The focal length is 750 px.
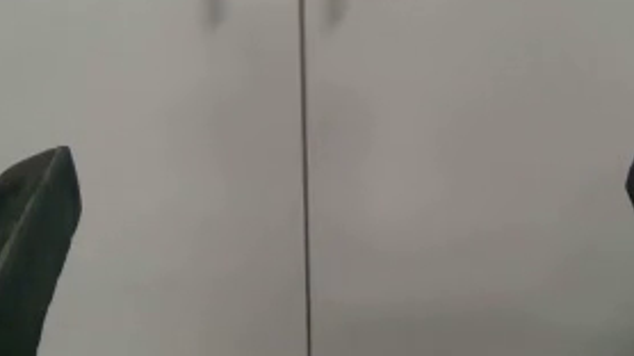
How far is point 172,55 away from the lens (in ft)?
1.698

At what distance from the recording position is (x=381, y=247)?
63.8 cm

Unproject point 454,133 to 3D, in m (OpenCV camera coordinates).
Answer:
(0.103, -0.033, 0.565)

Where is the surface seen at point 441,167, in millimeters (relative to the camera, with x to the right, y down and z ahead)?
(96, -8, 585)

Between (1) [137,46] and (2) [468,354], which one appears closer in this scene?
(1) [137,46]

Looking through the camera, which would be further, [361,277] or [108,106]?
[361,277]

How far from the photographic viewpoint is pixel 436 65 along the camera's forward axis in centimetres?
52.7

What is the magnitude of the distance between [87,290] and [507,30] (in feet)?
1.387

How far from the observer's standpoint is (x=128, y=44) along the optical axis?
51.2 cm

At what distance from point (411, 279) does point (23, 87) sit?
36.2 cm

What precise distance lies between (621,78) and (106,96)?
0.375 metres

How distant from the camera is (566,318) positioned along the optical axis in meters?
0.700

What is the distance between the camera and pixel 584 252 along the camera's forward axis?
0.645 metres

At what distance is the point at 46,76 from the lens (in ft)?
1.723

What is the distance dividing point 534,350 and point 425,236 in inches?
7.86

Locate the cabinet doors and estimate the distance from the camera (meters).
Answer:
(491, 55), 0.525 meters

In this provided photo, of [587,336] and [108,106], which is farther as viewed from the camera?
[587,336]

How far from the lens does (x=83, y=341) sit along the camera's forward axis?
705mm
